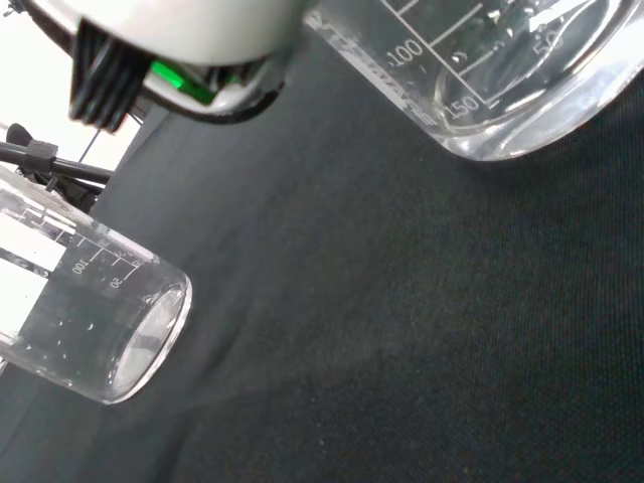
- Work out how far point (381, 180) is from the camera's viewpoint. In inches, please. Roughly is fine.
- 7in
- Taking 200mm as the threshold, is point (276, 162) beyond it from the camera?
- yes
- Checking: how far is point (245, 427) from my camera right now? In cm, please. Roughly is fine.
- 16cm
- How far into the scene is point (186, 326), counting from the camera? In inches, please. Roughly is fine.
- 10in
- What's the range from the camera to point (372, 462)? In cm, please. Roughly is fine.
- 12cm
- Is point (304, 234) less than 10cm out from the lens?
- no
